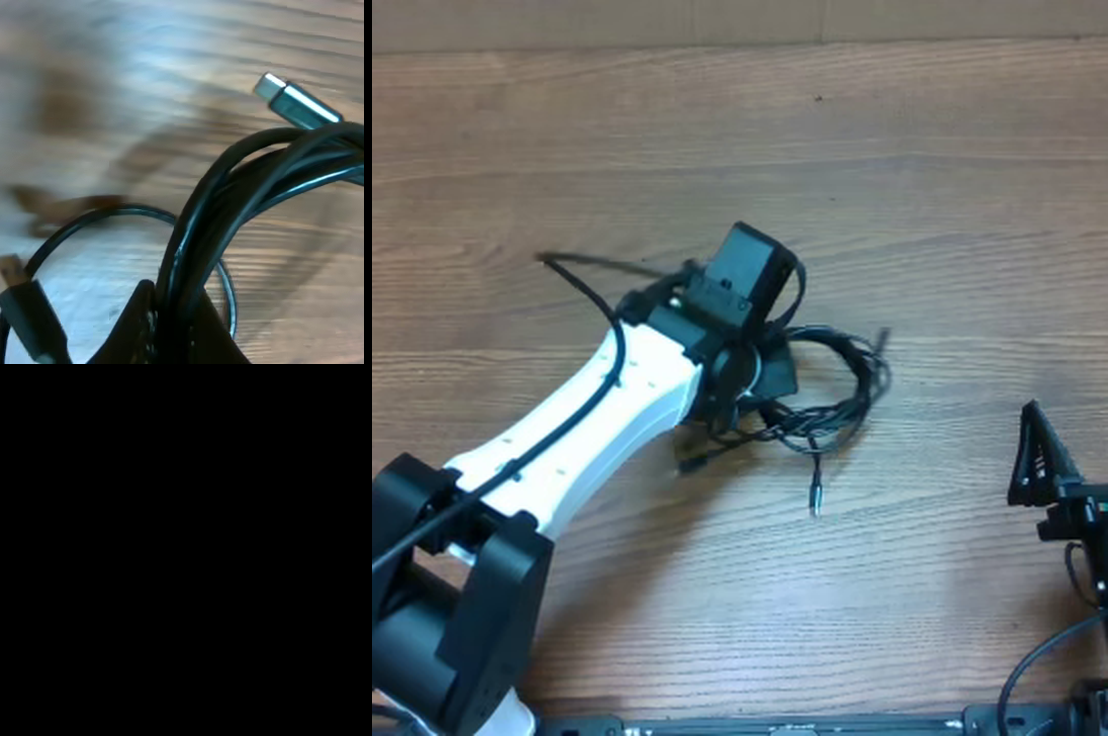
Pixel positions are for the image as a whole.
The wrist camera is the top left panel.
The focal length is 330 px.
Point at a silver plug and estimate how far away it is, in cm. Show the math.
Position in the image: (296, 101)
Edge pixels: (287, 121), (306, 92)
Apparent span = sqrt((306 - 287)**2 + (121 - 92)**2) = 35 px
True span ~ 1.6 cm
Distance = focal length * true span / apparent span = 330 * 1.6 / 35 = 15.1 cm
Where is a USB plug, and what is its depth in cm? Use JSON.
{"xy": [10, 278], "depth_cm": 12.6}
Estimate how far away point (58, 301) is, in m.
0.15
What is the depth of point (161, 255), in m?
0.16
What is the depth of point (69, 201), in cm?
14.3
